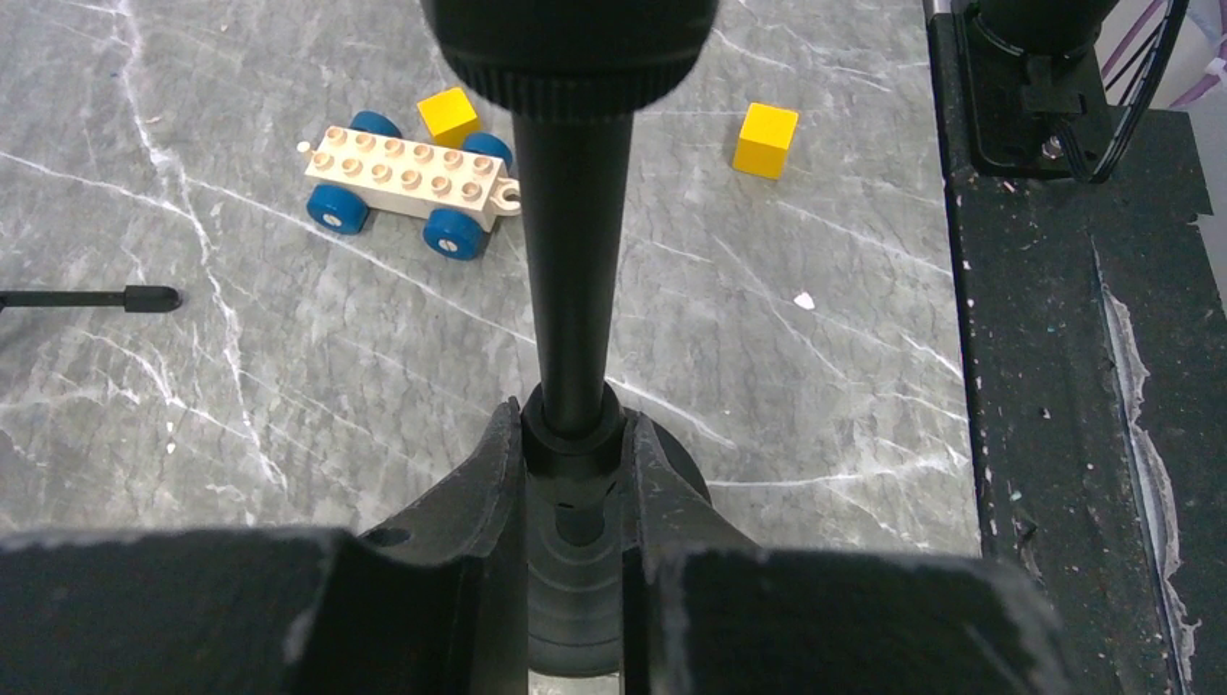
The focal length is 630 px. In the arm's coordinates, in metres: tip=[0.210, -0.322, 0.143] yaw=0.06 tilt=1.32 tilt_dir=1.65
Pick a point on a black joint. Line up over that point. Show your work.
Black joint: at (573, 464)
Going straight down, the gripper lands at: (586, 424)
Error right in the picture ≈ 0.002 m
Error up in the picture ≈ -0.020 m
Picture right, in the arm's axes = (cos(yaw), sin(yaw)) = (cos(0.06), sin(0.06)) = (0.998, 0.060)
Picture up, in the arm's axes = (-sin(yaw), cos(yaw)) = (-0.060, 0.998)
Move = error right × picture right + error up × picture up = 0.002 × (0.998, 0.060) + (-0.020) × (-0.060, 0.998) = (0.003, -0.020) m
New position = tip + move = (0.210, -0.322) + (0.003, -0.020) = (0.213, -0.342) m
Distance to move = √(0.003² + (-0.020)²) = 0.02022 m
Lined up to begin with (within 0.02 m)? 0.02022 ≥ 0.02, so no
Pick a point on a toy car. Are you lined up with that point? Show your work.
Toy car: at (376, 173)
Going straight down, the gripper lands at: (586, 424)
Error right in the picture ≈ -0.118 m
Error up in the picture ≈ 0.158 m
Picture right, in the arm's axes = (cos(yaw), sin(yaw)) = (cos(0.06), sin(0.06)) = (0.998, 0.060)
Picture up, in the arm's axes = (-sin(yaw), cos(yaw)) = (-0.060, 0.998)
Move = error right × picture right + error up × picture up = -0.118 × (0.998, 0.060) + 0.158 × (-0.060, 0.998) = (-0.127, 0.151) m
New position = tip + move = (0.210, -0.322) + (-0.127, 0.151) = (0.083, -0.171) m
Distance to move = √((-0.127)² + 0.151²) = 0.197 m
Lined up (within 0.02 m)? 0.197 ≥ 0.02, so no
